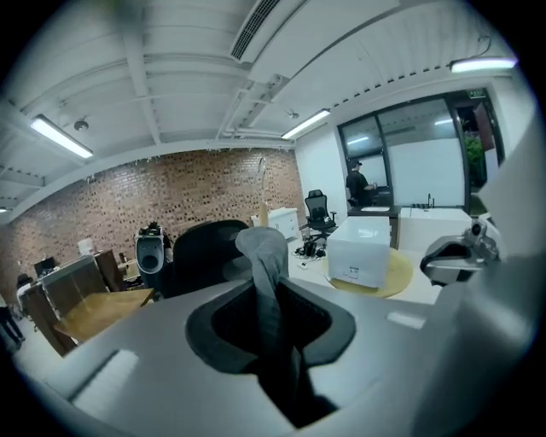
(1) What's the distance to the spot at pixel column 198, row 212 from the camera position? No need to be exact.
Solution: 8 feet from the camera.
(2) does the spot at pixel column 343, row 113 exceed 3 feet in distance from the camera
Return a boolean.
Solution: True
(3) From where this photo was taken, how far away is the spot at pixel column 249, row 173? No need to be exact.
Solution: Looks like 10 feet.
(4) What depth does the camera see the spot at pixel column 377, row 176 at? No need to be exact.
Solution: I'd say 7 feet.
